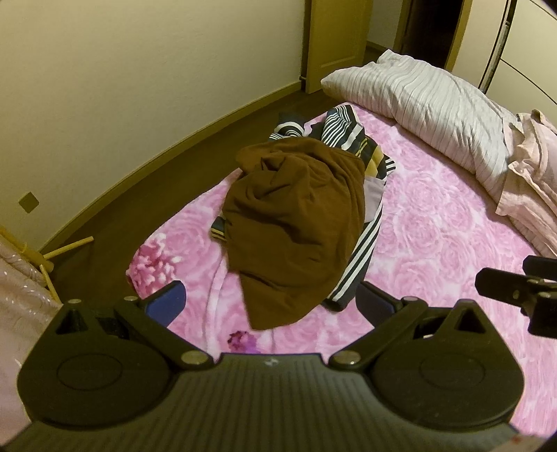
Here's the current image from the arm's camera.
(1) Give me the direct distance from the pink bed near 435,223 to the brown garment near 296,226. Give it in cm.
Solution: 38.4
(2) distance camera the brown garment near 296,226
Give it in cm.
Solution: 40.5
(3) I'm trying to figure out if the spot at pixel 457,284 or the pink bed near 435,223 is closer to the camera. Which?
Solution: spot at pixel 457,284
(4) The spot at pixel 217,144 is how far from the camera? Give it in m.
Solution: 1.494
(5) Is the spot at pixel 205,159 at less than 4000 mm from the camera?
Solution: yes
